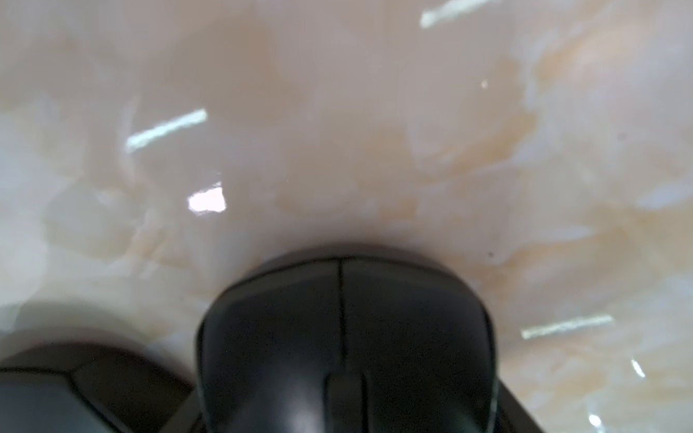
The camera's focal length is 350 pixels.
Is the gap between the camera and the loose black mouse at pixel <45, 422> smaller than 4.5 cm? no
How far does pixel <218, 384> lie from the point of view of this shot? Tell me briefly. The camera is 6.7 cm from pixel <218, 384>.
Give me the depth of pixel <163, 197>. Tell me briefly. Somewhere near 6.3 cm.
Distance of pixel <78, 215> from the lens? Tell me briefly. It's about 6.7 cm away.
